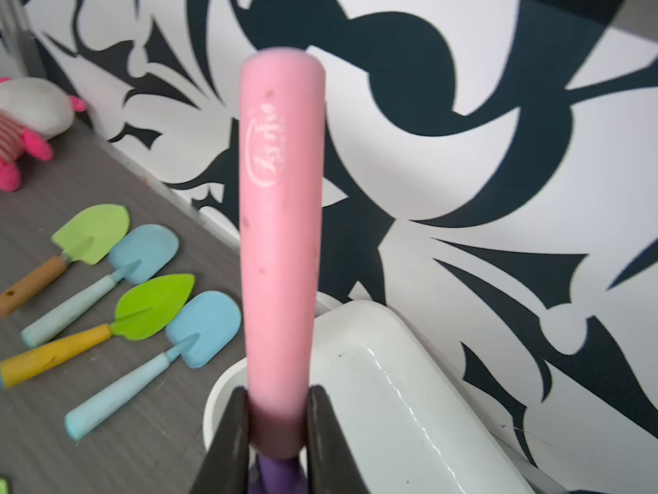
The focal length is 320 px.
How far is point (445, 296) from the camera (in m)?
0.352
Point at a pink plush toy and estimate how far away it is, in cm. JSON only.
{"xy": [29, 111], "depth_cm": 49.5}
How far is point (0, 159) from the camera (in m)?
0.450
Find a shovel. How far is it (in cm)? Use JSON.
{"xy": [96, 228], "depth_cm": 46.2}
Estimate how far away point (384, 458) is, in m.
0.343
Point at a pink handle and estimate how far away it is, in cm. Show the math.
Position in the image: (280, 75)
Opposite edges: (279, 457), (283, 47)
Size in the image = sqrt((283 - 279)^2 + (457 - 47)^2) = 410 px
Real size ≈ 9.2 cm
Distance = focal length * real size / size in the image = 320 * 9.2 / 410 = 7.2 cm
